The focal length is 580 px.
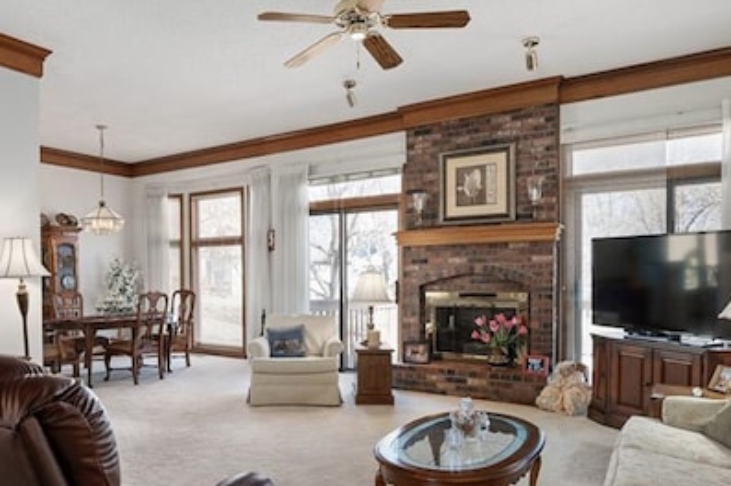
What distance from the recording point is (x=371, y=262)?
22.6 ft

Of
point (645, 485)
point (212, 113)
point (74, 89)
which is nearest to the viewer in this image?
point (645, 485)

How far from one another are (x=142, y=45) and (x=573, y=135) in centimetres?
380

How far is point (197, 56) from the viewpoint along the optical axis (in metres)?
4.41

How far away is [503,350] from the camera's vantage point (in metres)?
5.72

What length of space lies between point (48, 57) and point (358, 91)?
8.83 feet

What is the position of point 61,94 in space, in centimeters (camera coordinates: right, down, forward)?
(-284, -139, 516)

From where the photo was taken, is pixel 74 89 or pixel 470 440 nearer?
pixel 470 440

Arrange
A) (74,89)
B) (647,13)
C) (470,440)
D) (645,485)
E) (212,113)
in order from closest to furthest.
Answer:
(645,485)
(470,440)
(647,13)
(74,89)
(212,113)

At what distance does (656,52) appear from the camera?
4.93 meters

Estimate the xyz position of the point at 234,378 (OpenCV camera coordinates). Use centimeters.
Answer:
(-150, 154, 642)

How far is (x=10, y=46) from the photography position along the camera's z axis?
3960 millimetres

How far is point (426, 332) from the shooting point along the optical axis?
6.18 meters

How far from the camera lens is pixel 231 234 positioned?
799 centimetres

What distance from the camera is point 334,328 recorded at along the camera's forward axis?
5.76m

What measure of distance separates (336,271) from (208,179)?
238 cm

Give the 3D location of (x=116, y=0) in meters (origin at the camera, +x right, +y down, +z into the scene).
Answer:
(-1.54, -1.49, 3.46)

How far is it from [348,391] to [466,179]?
8.04 ft

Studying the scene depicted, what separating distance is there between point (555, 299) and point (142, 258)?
5747 millimetres

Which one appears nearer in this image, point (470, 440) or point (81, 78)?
point (470, 440)

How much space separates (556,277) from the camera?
5641 millimetres

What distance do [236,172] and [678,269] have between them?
5.25 meters

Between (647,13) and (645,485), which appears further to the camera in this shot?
(647,13)
